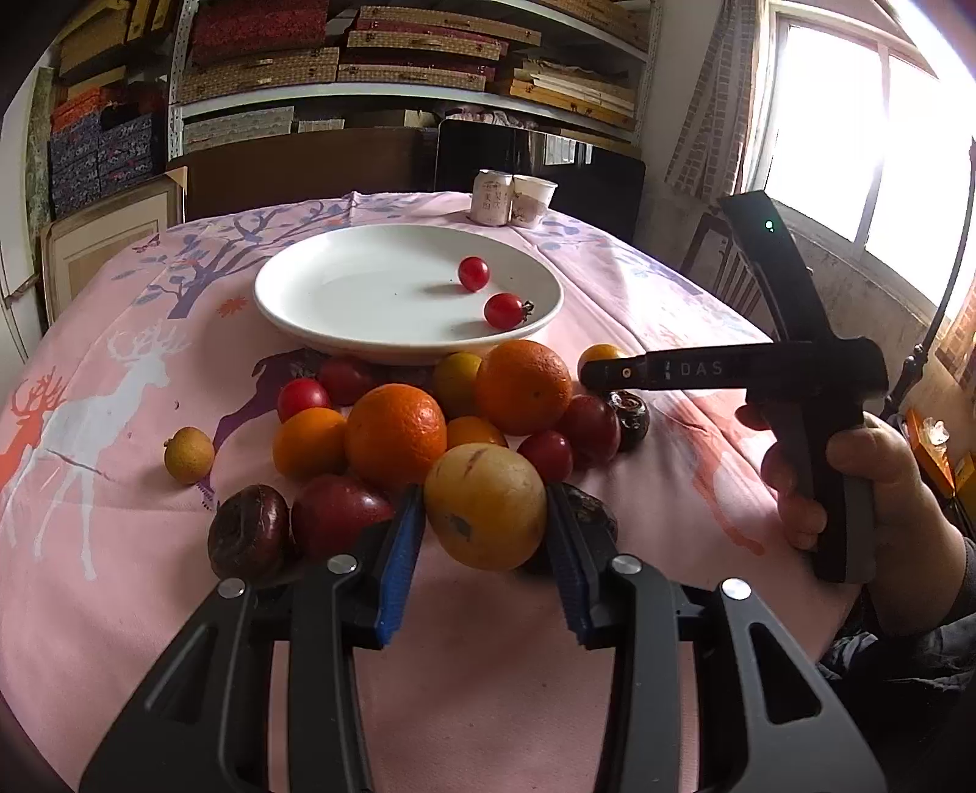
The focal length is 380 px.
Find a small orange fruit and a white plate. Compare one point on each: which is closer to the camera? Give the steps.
Small orange fruit: pixel (394, 433), depth ≈ 13.6 cm
White plate: pixel (374, 293), depth ≈ 31.1 cm
Compare the depths: 13.6 < 31.1
Answer: small orange fruit
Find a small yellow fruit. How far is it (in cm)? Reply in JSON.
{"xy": [188, 458], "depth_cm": 14.0}
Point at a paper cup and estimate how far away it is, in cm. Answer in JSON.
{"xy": [530, 194], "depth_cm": 53.8}
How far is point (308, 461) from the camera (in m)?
0.148
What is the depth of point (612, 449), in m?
0.186
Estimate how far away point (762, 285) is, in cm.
13.5
